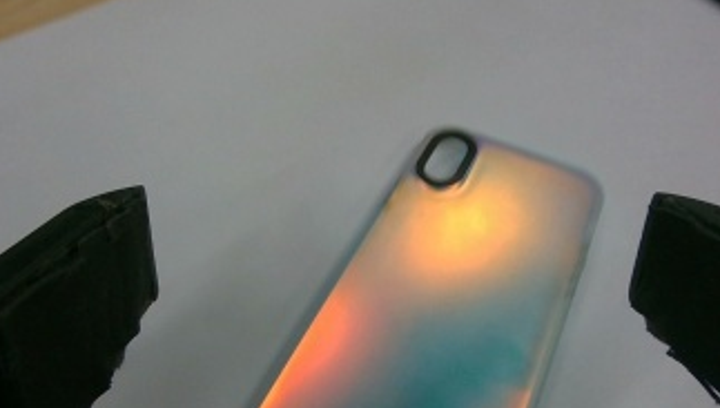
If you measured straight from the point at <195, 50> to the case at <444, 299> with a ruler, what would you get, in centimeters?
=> around 18.2 cm
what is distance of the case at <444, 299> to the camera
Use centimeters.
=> around 17.7 cm
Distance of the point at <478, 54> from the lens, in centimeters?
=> around 24.9 cm
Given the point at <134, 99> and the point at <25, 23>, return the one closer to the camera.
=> the point at <134, 99>
